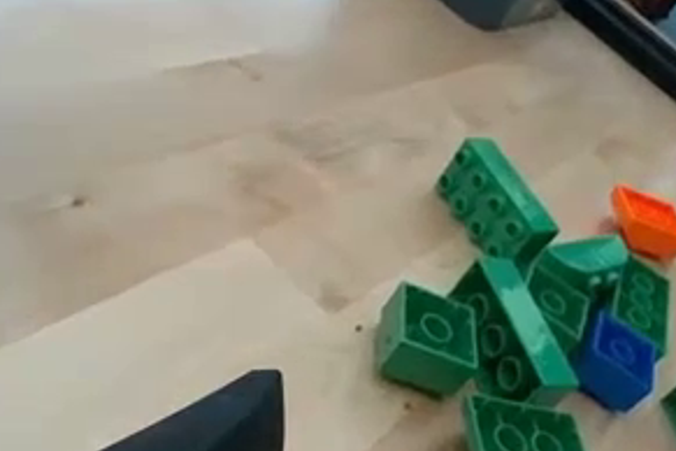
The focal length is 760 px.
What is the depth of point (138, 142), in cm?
30.6
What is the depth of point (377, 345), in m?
0.29
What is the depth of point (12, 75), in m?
0.30
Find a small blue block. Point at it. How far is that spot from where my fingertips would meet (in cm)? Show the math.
Where the fingertips would meet: pixel (485, 416), depth: about 11.0 cm
Small blue block: pixel (619, 354), depth: about 33.4 cm
Ahead = object depth - fingertip depth = 33.4 - 11.0 = 22.4 cm
Right of the fingertips: about 8.0 cm
Down from the fingertips: about 1.2 cm
Total distance = sqrt(ahead^2 + right^2 + down^2) = sqrt(22.4^2 + 8.0^2 + 1.2^2) = 23.8 cm
